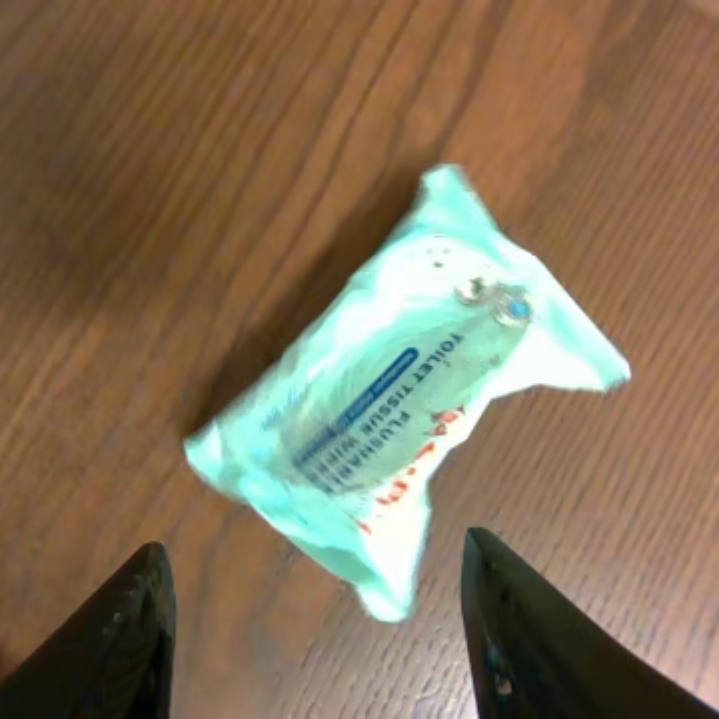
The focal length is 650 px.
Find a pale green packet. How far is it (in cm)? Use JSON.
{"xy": [452, 328], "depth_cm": 19.0}
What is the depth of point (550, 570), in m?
0.217
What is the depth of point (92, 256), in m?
0.223
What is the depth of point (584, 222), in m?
0.228
